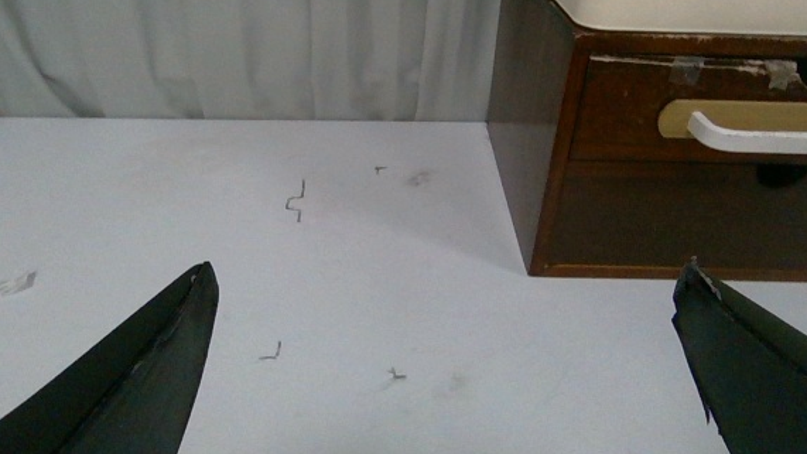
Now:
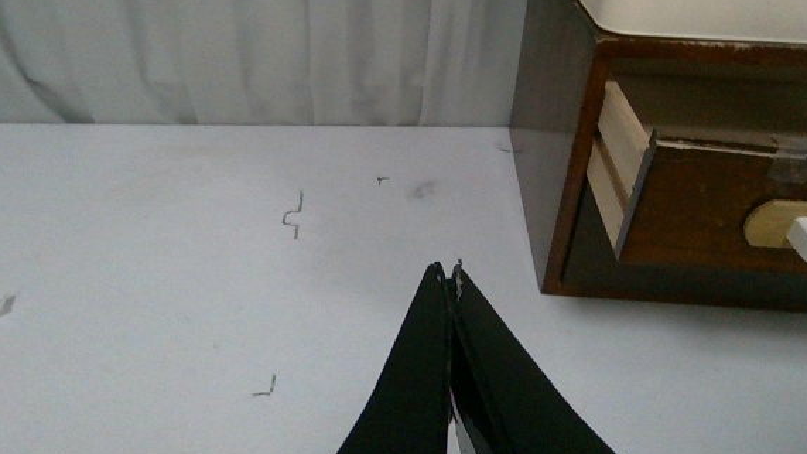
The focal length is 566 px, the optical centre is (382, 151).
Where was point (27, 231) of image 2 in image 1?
[45, 215]
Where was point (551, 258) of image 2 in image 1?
[538, 242]
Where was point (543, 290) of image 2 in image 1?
[530, 273]
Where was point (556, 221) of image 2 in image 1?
[540, 200]
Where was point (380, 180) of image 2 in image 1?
[378, 170]
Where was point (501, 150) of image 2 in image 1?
[488, 143]
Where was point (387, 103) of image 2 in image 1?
[385, 99]
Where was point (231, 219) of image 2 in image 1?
[237, 205]
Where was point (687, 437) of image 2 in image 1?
[658, 395]
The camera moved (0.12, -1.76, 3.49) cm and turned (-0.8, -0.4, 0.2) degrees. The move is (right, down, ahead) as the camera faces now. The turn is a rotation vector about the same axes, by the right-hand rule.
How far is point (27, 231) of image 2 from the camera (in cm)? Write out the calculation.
Match in image 1: (45, 215)
Lens distortion: small
Without the rotation = (45, 215) rotated by (0.8, 0.4, -0.2) degrees = (51, 208)
Shift in x = 51 - 27 = 24 px
Pixels from centre = 51 - 382 = -331 px
Depth = (focal length * move right - pixels from centre * move ahead) / shift = (566 * 0.12 - (-331) * 3.49) / 24 = (67.92 - (-1155.19)) / 24 = 1223.11 / 24 = 51.0 cm
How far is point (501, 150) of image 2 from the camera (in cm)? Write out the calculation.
Match in image 1: (488, 143)
Lens distortion: small
Without the rotation = (488, 143) rotated by (0.8, 0.4, -0.2) degrees = (492, 135)
Shift in y = 135 - 150 = -15 px
Pixels from centre = 135 - 151 = -16 px
Depth = (focal length * move down - pixels from centre * move ahead) / shift = (566 * (-1.76) - (-16) * 3.49) / (-15) = (-996.16 - (-55.84)) / (-15) = -940.32 / (-15) = 62.7 cm
